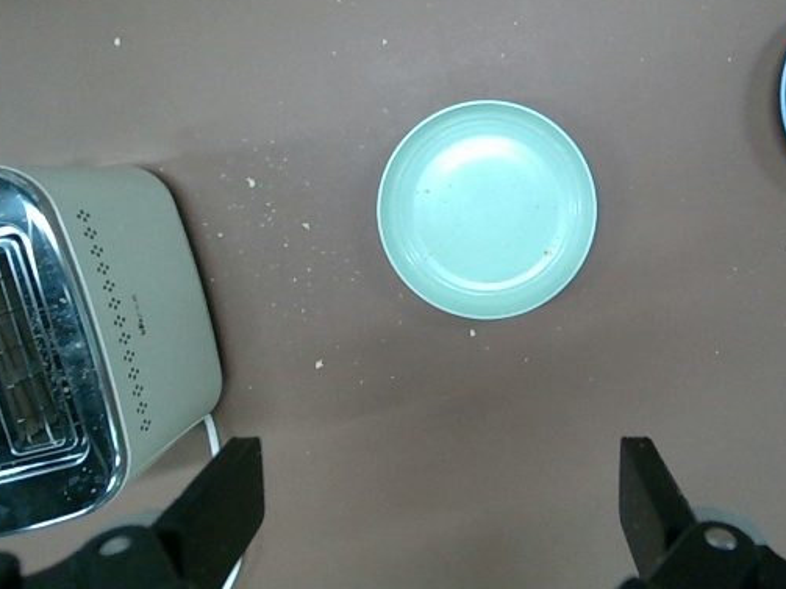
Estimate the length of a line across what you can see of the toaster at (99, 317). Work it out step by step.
True size ~ 24.7 cm
Opposite edges: (99, 169), (99, 506)
Size in the image = 506 - 169 = 337 px
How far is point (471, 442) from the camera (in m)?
0.59
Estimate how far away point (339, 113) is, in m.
0.56
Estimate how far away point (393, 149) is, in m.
0.56
